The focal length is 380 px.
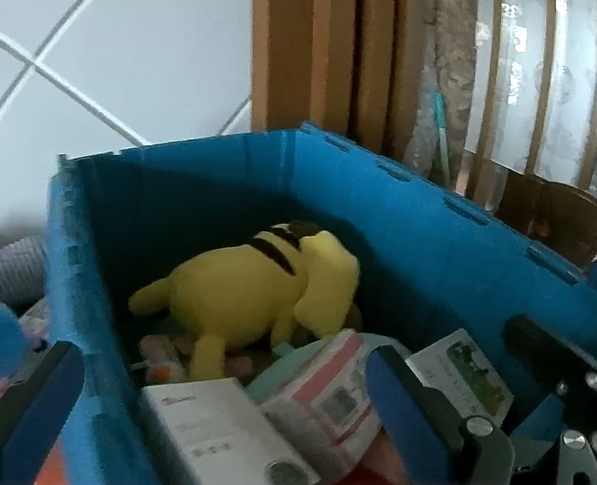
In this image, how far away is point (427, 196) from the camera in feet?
1.41

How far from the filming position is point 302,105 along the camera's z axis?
0.79 m

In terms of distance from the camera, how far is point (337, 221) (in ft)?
1.90

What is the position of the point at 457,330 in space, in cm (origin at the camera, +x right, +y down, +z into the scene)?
(17.4, 9.2, 37.8)

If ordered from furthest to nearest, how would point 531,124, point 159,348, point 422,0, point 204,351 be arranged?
point 531,124 → point 422,0 → point 159,348 → point 204,351

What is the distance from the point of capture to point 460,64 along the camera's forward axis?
102.9 centimetres

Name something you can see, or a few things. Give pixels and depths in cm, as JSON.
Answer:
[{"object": "blue crate", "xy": [439, 232], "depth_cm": 42.3}, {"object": "pink-edged packet", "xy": [321, 393], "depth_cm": 24.9}, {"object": "yellow plush", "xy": [252, 294], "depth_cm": 44.1}]

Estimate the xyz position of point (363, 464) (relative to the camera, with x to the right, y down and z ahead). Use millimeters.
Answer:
(59, 170, 258)

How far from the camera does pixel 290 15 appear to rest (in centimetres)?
66.4

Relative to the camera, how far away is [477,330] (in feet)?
1.28

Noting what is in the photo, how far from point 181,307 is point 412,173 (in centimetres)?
32.4

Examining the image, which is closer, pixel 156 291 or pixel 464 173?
pixel 156 291

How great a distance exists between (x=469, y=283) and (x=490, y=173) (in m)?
1.16

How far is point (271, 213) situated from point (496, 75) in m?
1.07

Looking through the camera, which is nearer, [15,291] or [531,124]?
[15,291]

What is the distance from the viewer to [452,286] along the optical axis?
41.8 cm

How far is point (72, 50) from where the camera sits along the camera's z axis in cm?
52.8

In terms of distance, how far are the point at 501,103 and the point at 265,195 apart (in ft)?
3.62
